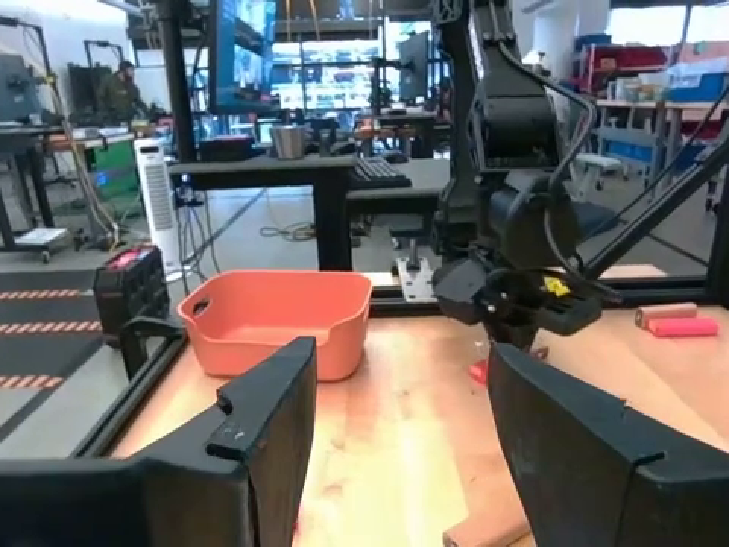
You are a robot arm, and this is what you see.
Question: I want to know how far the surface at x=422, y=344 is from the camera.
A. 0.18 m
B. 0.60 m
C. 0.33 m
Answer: B

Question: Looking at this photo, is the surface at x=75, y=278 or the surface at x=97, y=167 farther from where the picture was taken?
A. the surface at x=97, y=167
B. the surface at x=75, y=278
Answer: A

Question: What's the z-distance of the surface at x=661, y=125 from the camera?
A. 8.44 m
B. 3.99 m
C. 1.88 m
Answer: B

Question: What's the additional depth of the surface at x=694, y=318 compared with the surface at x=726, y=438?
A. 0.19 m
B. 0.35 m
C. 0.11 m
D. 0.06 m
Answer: A

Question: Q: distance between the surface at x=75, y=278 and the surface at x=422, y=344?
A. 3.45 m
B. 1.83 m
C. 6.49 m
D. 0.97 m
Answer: A

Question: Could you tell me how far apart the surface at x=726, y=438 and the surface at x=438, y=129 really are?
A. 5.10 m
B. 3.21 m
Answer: B

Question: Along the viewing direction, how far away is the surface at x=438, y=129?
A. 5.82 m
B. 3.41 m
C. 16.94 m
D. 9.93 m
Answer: B

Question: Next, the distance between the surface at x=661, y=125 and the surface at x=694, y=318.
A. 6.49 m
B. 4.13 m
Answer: B

